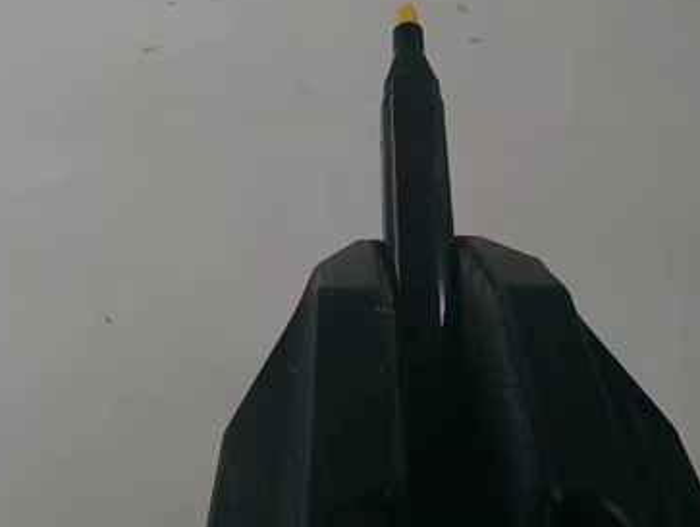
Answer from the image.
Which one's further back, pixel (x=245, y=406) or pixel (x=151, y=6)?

pixel (x=151, y=6)

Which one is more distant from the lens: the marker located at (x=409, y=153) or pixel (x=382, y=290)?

marker located at (x=409, y=153)

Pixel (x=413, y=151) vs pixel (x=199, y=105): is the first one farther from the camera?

no

